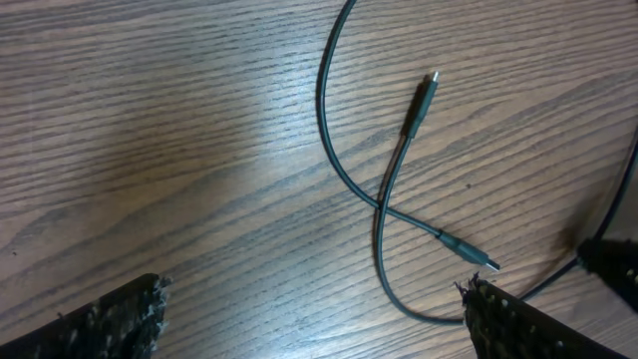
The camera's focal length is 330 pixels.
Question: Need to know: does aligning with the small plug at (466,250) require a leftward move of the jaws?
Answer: no

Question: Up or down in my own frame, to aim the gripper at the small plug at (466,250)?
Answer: Down.

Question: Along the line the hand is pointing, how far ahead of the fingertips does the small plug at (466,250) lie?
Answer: 10.3 centimeters forward.

